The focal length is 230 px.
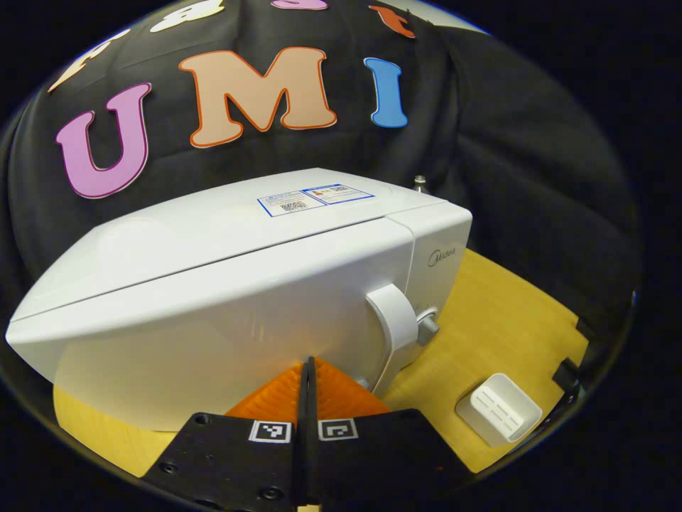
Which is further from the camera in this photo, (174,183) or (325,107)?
(325,107)

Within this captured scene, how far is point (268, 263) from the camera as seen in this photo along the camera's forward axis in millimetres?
95

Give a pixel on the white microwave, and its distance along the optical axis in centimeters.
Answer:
[244, 284], 8.4 centimeters

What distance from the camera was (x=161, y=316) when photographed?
6.6cm

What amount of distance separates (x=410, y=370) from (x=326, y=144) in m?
0.584

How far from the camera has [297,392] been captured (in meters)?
0.091

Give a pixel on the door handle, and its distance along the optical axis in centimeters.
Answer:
(393, 327), 11.6 centimeters

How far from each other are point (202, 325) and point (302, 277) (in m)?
0.049

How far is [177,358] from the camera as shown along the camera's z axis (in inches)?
3.04

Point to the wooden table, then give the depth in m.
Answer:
(486, 320), 0.348 m

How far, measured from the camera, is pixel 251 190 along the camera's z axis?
8.74 inches

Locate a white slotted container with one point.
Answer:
(499, 408)

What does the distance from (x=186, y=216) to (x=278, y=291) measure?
139mm

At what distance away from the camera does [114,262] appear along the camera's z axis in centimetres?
9.3

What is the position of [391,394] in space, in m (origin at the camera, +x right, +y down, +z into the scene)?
(0.075, 0.201, 0.242)

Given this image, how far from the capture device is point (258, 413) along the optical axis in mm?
69

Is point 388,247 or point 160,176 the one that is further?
point 160,176

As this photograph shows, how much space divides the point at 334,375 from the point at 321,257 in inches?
2.92

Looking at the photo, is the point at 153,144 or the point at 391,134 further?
the point at 391,134

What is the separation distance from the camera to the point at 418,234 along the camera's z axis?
0.128m

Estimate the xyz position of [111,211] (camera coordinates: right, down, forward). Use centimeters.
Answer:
(-52.0, -12.7, 31.2)
